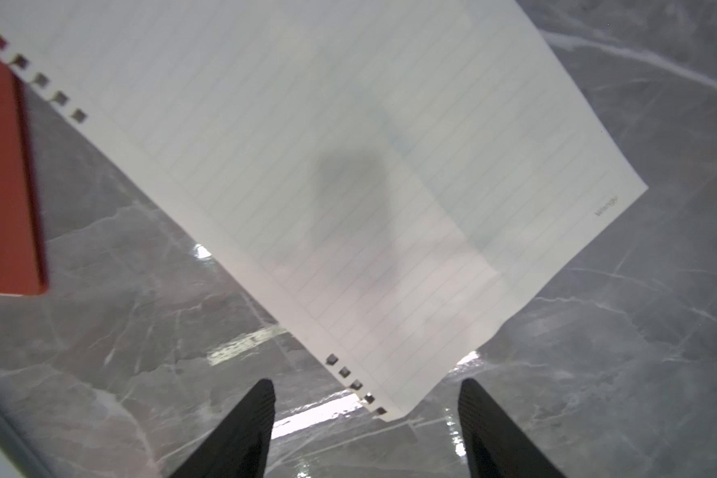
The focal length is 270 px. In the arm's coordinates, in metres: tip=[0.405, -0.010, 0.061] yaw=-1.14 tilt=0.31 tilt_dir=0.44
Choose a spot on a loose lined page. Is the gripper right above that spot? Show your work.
Loose lined page: at (322, 148)
Where the gripper would land: (369, 325)
Error right in the image ≈ -0.023 m
Error up in the image ≈ 0.086 m
Image right, in the arm's axes = (cos(yaw), sin(yaw)) = (cos(-1.14), sin(-1.14)) = (0.418, -0.909)
Image up, in the arm's axes = (-sin(yaw), cos(yaw)) = (0.909, 0.418)
Move = error right · image right + error up · image up = -0.023 · (0.418, -0.909) + 0.086 · (0.909, 0.418) = (0.069, 0.057) m
Target = tip + move = (0.405, -0.010) + (0.069, 0.057) = (0.474, 0.047) m
Length of the move = √(0.069² + 0.057²) = 0.089 m
Lined up (within 0.02 m)? 0.089 ≥ 0.02, so no
